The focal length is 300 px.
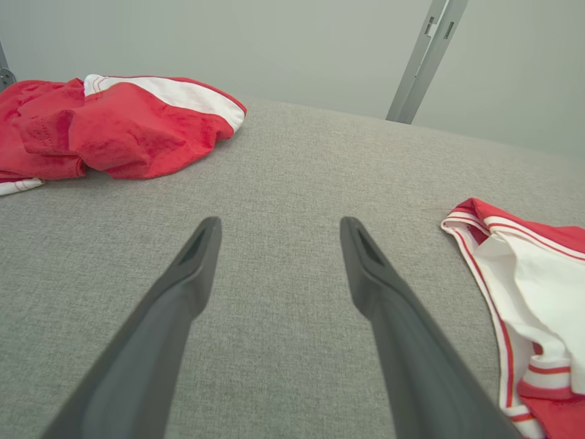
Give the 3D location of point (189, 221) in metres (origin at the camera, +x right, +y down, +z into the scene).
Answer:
(-0.079, 0.001, 0.221)

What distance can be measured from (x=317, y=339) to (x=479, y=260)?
0.157 m

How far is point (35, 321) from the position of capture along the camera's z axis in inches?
6.04

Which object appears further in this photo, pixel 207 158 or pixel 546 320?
pixel 207 158

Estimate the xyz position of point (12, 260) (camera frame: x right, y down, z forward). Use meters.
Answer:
(-0.179, 0.027, 0.173)

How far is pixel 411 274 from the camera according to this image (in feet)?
0.751

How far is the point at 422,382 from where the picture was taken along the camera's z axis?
59mm

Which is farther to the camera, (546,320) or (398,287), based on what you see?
(546,320)

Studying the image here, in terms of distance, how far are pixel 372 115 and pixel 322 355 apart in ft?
2.383

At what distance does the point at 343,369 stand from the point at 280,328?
0.140 feet

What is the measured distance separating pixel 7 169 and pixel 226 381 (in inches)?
8.77

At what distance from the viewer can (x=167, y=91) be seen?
11.34 inches

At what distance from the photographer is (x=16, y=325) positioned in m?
0.150

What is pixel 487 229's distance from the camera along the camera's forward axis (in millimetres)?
254

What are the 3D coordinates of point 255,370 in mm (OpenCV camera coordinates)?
(-21, 83, 165)

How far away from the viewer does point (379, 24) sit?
0.647 metres

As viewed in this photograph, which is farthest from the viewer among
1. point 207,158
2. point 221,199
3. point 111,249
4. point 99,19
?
point 99,19

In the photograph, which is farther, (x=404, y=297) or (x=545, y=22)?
(x=545, y=22)

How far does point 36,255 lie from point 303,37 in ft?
2.211

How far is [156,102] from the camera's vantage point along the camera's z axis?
0.275 metres

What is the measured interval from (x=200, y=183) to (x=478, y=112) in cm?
81.5

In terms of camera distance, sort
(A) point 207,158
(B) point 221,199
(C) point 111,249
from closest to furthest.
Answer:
(C) point 111,249, (B) point 221,199, (A) point 207,158

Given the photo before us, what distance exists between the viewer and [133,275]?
0.183 meters
